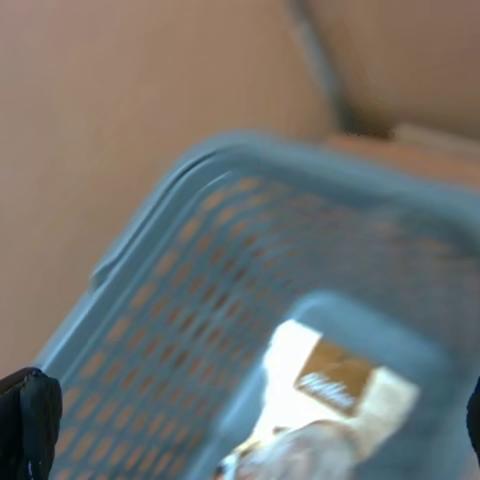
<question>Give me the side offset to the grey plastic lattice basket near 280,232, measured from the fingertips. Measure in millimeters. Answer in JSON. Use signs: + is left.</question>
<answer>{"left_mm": -20}</answer>
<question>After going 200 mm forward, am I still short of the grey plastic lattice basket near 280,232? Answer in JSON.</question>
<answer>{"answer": true}</answer>
